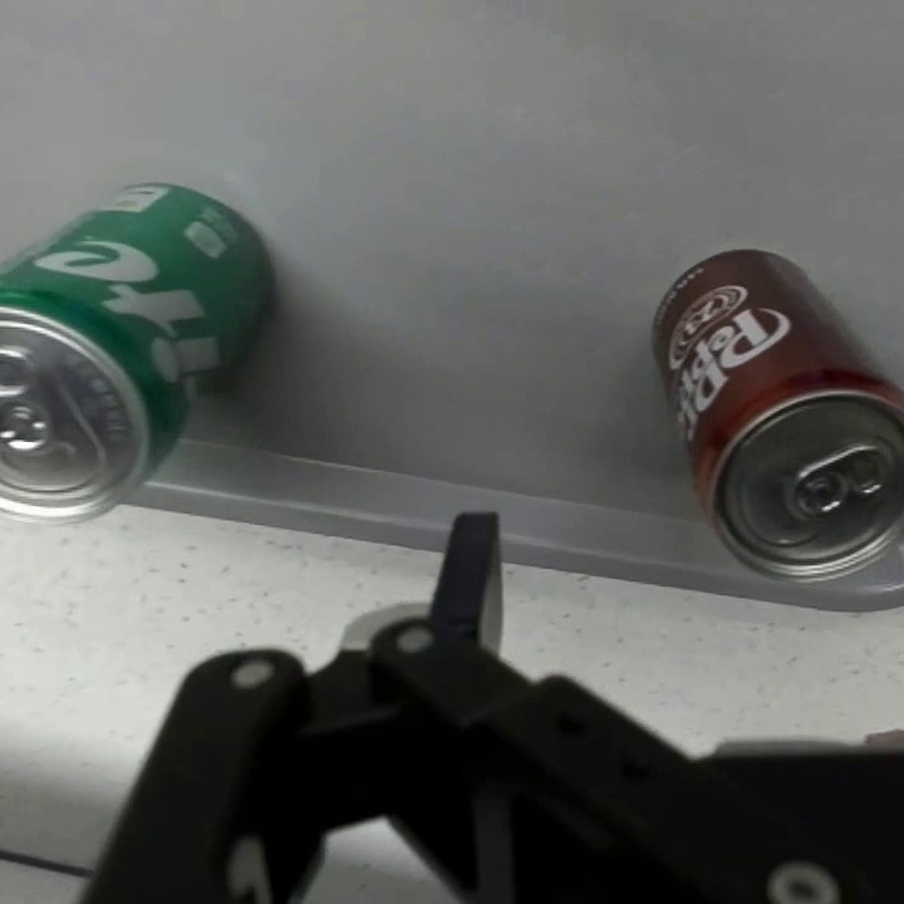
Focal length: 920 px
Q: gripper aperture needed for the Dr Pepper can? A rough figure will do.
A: 5 cm
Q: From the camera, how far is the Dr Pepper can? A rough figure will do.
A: 21 cm
